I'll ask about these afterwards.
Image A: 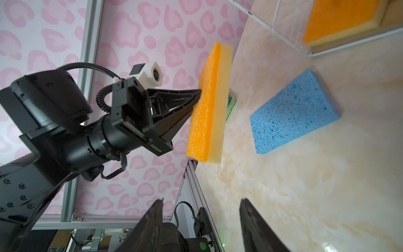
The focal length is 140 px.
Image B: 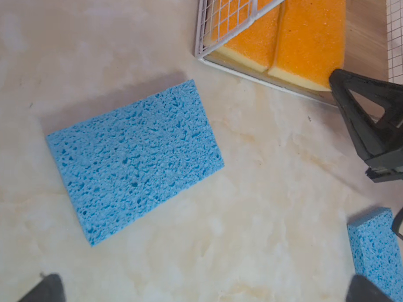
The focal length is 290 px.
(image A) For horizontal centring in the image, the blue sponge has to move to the left.
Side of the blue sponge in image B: left.
